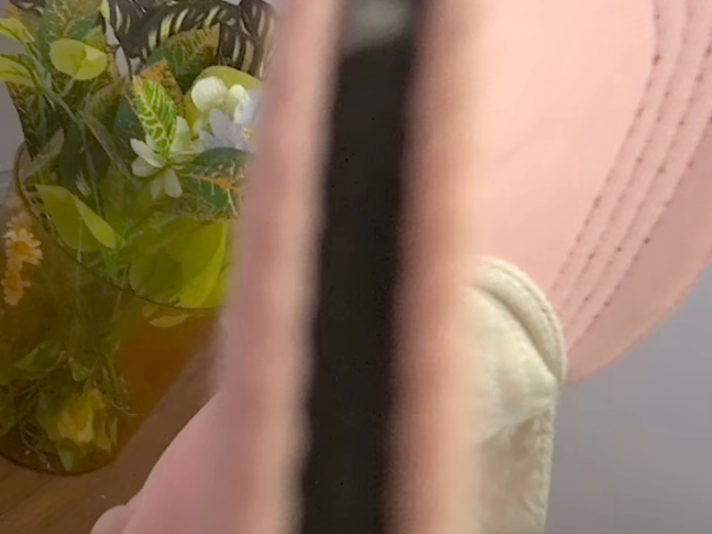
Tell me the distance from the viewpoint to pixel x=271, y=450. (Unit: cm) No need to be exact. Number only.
6
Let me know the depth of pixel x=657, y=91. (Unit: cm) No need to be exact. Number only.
13
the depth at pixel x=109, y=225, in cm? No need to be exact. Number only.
40
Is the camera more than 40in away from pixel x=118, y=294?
no
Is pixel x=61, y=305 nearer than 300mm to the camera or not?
no
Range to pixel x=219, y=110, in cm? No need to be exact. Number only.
38
